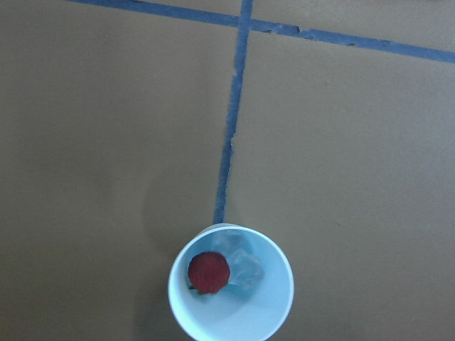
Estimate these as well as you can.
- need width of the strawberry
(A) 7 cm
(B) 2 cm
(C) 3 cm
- (C)
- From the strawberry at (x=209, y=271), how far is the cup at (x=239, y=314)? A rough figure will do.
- 4 cm
